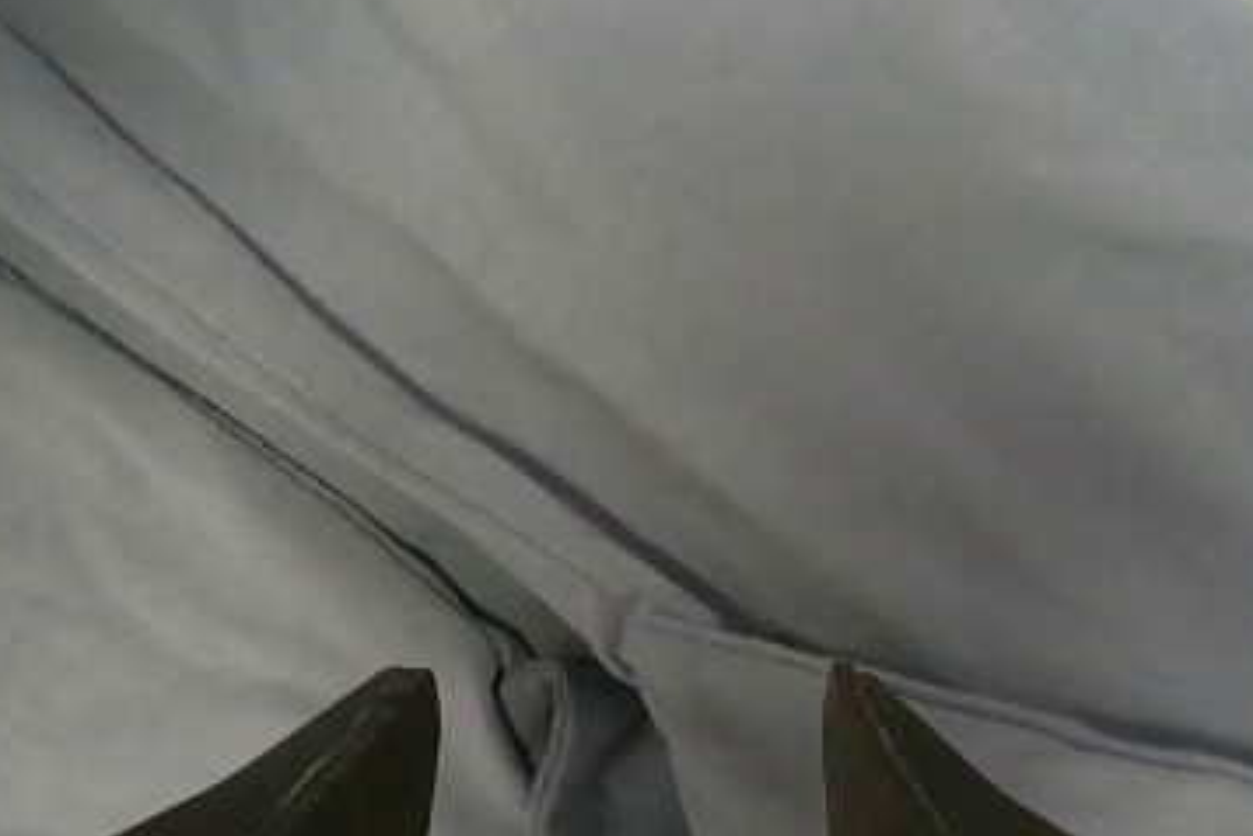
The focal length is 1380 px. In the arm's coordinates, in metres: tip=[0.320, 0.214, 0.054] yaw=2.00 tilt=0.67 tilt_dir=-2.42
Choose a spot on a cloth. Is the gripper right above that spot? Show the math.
Cloth: pixel (243, 201)
Where the gripper would land: (684, 626)
Gap right in the picture: about -0.062 m
Gap up in the picture: about 0.052 m
Picture right, in the arm's axes = (cos(yaw), sin(yaw)) = (cos(2.00), sin(2.00)) = (-0.416, 0.909)
Picture up, in the arm's axes = (-sin(yaw), cos(yaw)) = (-0.909, -0.416)
Move = gap right * picture right + gap up * picture up = -0.062 * (-0.416, 0.909) + 0.052 * (-0.909, -0.416) = (-0.021, -0.078) m
Target = tip + move = (0.320, 0.214) + (-0.021, -0.078) = (0.299, 0.136) m
Length of the move = sqrt((-0.021)^2 + (-0.078)^2) = 0.081 m
Lined up (within 0.02 m)? 0.081 >= 0.02, so no
